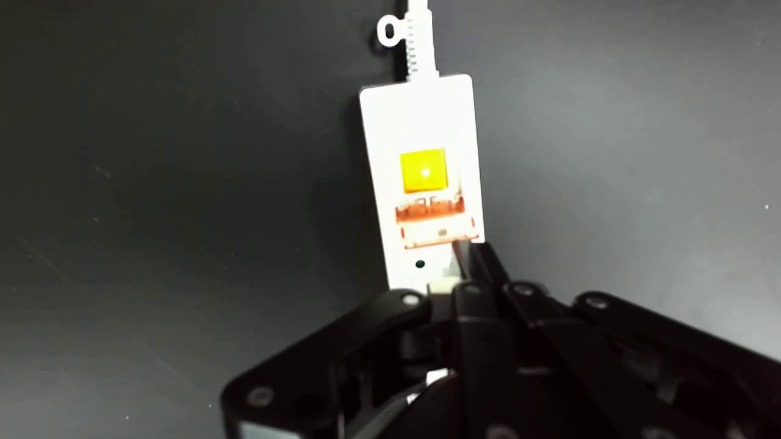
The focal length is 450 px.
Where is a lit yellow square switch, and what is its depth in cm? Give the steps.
Position in the image: (424, 171)
Edges: (401, 173), (446, 168)
Apparent size = √((446 − 401)² + (173 − 168)²) = 45 px
True size ≈ 2.1 cm
Depth = focal length × true size ÷ apparent size = 450 × 2.1 ÷ 45 = 21.0 cm
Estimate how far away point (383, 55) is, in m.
0.22
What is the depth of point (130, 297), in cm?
25.0
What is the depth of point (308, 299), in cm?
25.6
